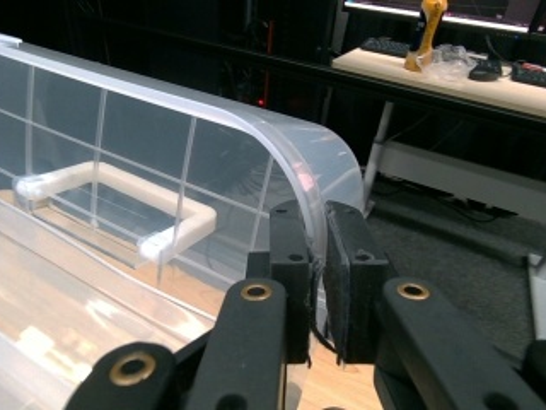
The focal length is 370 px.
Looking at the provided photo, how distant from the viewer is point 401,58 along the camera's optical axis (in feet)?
3.71

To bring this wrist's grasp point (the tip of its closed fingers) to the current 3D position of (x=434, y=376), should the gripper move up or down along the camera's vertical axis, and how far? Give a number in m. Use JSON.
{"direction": "down", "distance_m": 0.018}

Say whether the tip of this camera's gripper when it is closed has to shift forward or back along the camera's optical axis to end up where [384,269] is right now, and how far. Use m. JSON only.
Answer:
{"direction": "back", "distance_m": 0.035}

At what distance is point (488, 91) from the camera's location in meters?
0.91

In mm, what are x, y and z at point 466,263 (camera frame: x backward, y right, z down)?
(-1481, 787, 239)

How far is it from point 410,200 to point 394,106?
1.714ft

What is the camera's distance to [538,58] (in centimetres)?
118.9

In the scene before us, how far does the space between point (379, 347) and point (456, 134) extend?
169.4 cm

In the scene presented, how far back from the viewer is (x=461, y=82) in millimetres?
967

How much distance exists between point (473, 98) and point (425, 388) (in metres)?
0.95

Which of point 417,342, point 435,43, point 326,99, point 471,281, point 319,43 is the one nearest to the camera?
point 417,342

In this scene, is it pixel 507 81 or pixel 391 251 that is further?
pixel 391 251

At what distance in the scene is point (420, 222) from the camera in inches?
66.16

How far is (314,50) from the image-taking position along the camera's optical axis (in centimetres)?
165.9

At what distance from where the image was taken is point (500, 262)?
1502 millimetres

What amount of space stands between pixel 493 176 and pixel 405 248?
0.43m

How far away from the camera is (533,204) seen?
52.05 inches

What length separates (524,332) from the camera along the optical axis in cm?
122.4

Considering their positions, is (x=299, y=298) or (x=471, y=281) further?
(x=471, y=281)

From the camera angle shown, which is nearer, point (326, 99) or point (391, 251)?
point (391, 251)

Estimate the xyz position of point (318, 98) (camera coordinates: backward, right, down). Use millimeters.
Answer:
(-1749, 215, -505)

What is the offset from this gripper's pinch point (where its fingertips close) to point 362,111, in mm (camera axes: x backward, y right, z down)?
(-1661, 421, -455)

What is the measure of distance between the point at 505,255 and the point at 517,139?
1.600 feet

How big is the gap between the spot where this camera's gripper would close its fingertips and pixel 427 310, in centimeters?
5.1

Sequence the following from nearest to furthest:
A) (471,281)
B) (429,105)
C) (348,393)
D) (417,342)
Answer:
(417,342) < (348,393) < (429,105) < (471,281)

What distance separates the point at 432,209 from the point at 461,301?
0.58 metres

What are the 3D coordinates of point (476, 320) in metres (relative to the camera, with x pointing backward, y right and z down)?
(-1.249, 0.701, 0.395)
